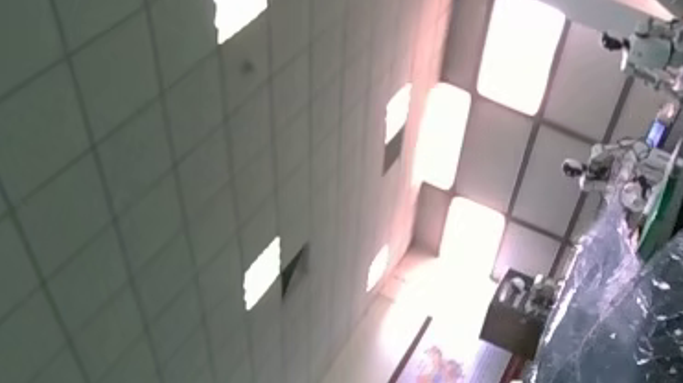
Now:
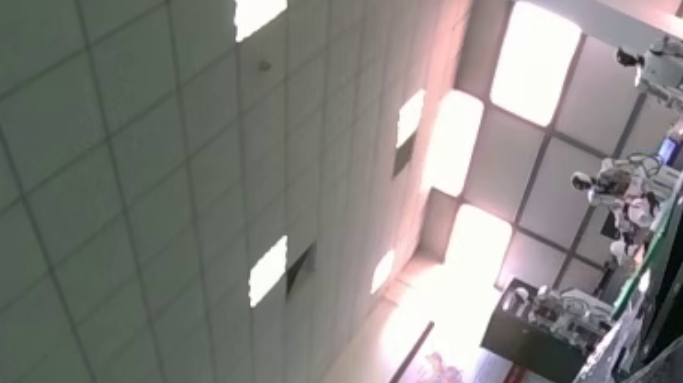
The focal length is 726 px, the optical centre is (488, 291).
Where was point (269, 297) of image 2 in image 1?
[265, 299]
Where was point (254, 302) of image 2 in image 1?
[250, 305]
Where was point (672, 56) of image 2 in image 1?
[658, 37]
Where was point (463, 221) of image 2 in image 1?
[455, 214]
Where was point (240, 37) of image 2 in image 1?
[221, 39]
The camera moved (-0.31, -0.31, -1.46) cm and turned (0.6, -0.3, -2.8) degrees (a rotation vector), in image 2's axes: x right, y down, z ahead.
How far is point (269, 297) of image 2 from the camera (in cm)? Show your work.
Match in image 1: (265, 299)
Lens distortion: small
Without the rotation = (265, 299) rotated by (-0.6, 0.3, 2.8) degrees = (269, 296)
Disparity in y = 296 − 297 = -1 px, too small to triangulate
Estimated depth ≈ 672.6 cm
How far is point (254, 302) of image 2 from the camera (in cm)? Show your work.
Match in image 1: (250, 305)
Lens distortion: small
Without the rotation = (250, 305) rotated by (-0.6, 0.3, 2.8) degrees = (254, 301)
Disparity in y = 301 − 302 = -1 px, too small to triangulate
Estimated depth ≈ 649.0 cm
